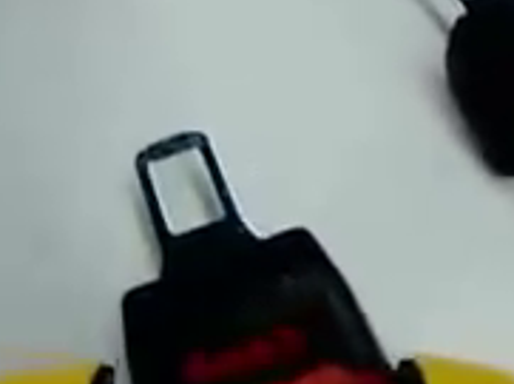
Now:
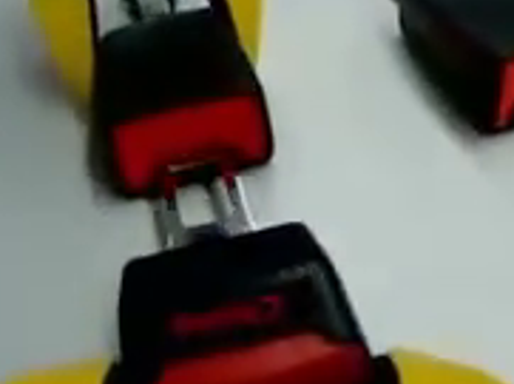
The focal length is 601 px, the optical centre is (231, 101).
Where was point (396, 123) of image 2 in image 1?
out of view
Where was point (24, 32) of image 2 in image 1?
out of view
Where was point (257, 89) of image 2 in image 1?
out of view
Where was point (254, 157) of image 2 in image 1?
out of view
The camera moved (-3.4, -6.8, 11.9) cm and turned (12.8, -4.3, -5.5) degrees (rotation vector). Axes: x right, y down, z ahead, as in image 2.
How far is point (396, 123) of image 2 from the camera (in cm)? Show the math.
Match in image 1: out of view, so can't triangulate
Estimated depth ≈ 19.1 cm
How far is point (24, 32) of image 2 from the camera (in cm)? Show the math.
Match in image 1: out of view, so can't triangulate
Estimated depth ≈ 27.8 cm
